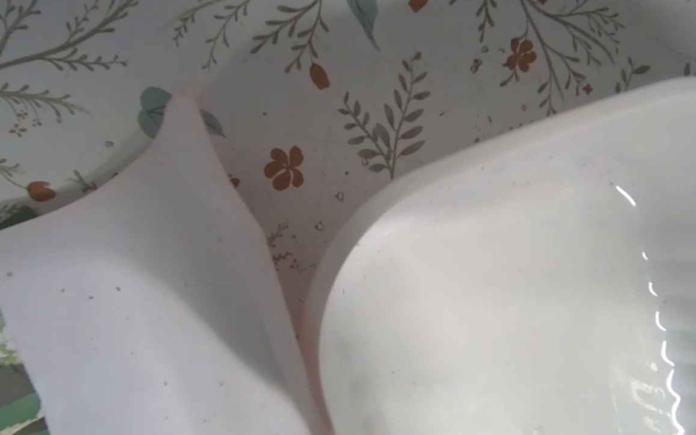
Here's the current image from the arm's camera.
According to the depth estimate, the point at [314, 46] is 17 cm from the camera.
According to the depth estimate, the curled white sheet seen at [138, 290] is 16 cm from the camera.
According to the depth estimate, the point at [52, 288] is 16 cm from the camera.
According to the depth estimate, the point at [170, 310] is 16 cm from the camera.
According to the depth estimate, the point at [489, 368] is 17 cm from the camera.
